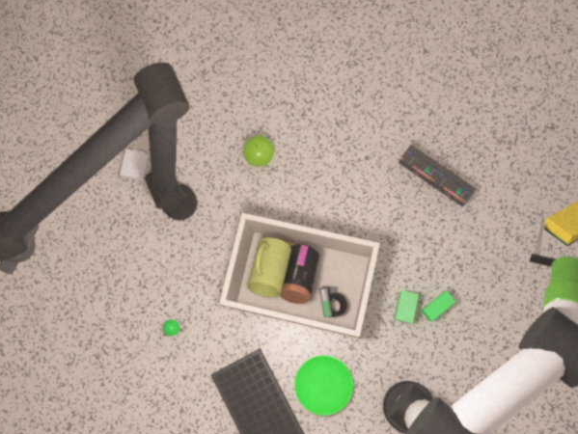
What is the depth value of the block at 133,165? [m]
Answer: 1.56
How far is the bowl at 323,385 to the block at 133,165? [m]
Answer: 0.69
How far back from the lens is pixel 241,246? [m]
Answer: 1.40
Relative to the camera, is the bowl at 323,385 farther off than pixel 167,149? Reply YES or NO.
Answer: YES
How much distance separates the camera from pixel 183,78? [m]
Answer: 1.63
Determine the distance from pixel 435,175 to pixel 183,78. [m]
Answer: 0.67
